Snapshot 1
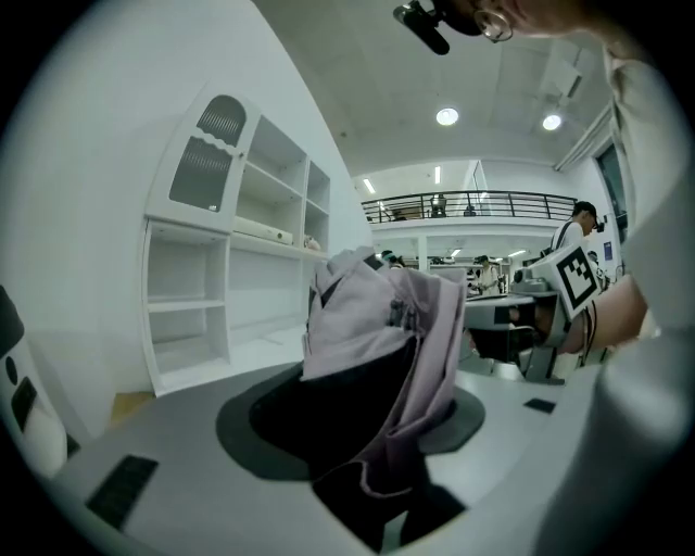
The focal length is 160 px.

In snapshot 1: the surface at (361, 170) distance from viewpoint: 4.415 meters
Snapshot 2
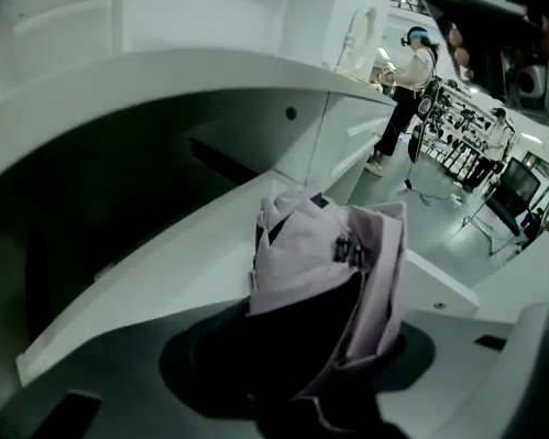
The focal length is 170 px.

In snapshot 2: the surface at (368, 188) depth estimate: 1.388 meters
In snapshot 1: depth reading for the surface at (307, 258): 1.133 meters
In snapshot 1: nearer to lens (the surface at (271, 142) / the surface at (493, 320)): the surface at (493, 320)
